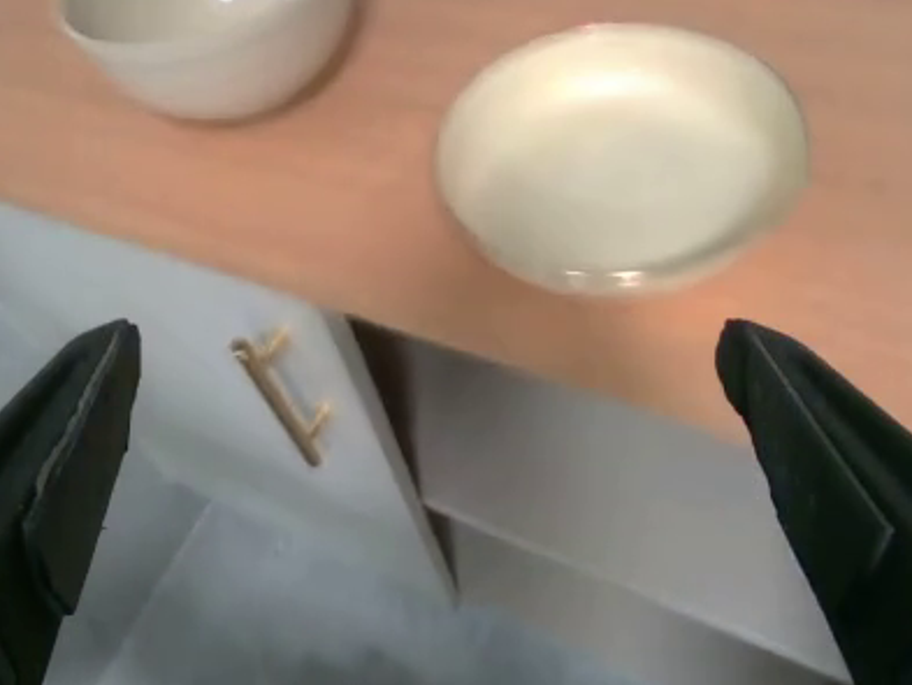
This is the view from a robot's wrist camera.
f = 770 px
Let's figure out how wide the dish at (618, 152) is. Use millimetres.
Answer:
About 143 mm.
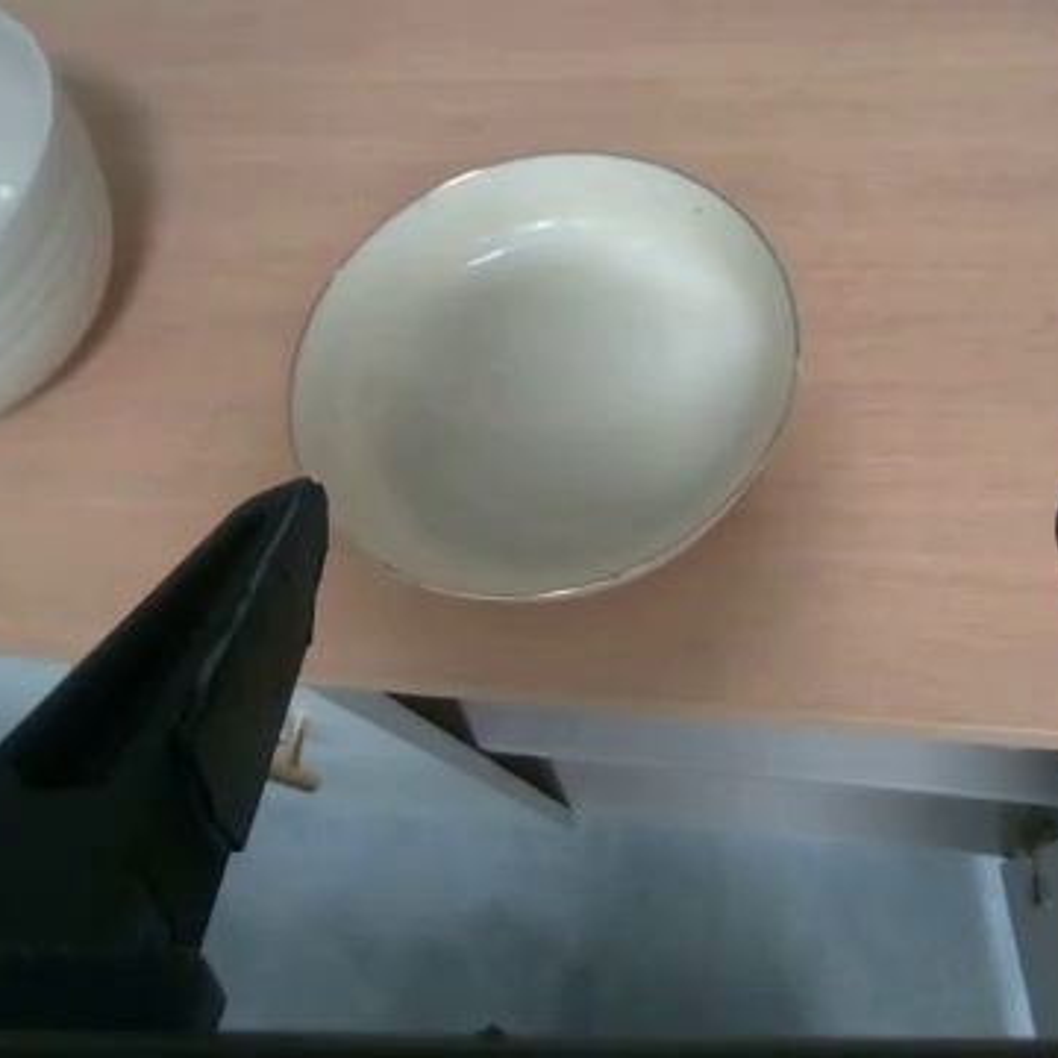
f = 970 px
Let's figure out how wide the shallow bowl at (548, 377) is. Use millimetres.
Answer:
About 140 mm.
